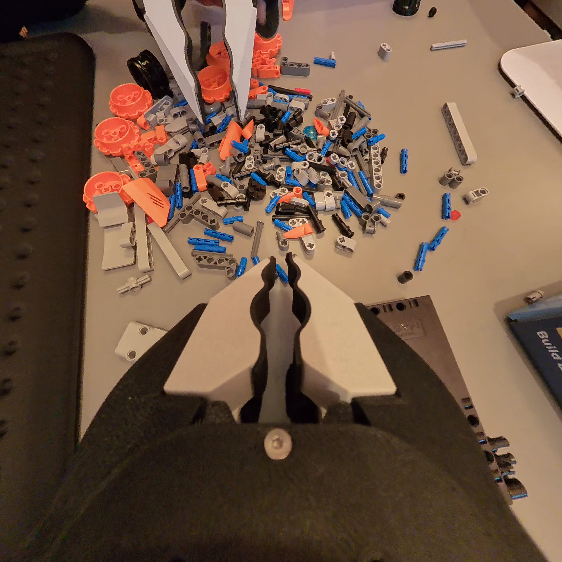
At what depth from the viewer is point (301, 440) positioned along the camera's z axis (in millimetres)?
50

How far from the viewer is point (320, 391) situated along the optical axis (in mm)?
70

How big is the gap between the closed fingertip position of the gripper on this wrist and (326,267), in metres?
0.044

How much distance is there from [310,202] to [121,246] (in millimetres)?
148

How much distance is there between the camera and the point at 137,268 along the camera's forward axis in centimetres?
18.1

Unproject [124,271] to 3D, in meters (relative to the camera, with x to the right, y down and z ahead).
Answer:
(-0.119, -0.007, 0.180)

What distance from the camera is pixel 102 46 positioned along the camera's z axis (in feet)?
0.882

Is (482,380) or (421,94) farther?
(421,94)

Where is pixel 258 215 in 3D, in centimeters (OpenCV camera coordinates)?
(-1.8, -5.4, 19.5)

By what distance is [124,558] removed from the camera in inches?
1.43

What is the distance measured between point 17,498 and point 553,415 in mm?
303

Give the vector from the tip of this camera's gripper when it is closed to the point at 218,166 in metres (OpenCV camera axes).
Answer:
(-0.057, -0.088, 0.060)

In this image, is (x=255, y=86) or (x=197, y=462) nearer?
(x=197, y=462)

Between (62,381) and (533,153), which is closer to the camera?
(62,381)

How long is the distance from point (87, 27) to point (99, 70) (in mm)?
84

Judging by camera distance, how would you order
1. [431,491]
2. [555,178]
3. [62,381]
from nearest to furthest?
[431,491]
[62,381]
[555,178]

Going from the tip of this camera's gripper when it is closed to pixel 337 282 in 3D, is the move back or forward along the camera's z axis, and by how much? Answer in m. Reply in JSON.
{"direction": "forward", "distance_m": 0.023}

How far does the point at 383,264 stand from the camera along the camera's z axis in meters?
0.179

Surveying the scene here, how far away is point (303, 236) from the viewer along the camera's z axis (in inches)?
7.21

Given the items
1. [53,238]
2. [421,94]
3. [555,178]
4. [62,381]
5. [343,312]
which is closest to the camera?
[343,312]

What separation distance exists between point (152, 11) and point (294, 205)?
151 mm

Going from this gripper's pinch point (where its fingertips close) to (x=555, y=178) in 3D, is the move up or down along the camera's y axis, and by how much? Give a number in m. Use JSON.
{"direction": "up", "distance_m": 0.073}

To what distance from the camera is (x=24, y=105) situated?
210 millimetres

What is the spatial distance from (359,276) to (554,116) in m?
0.251

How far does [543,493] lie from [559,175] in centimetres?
24.0

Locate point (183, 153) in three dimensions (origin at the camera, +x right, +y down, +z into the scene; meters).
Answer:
(-0.087, -0.114, 0.210)

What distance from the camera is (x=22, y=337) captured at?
0.474ft
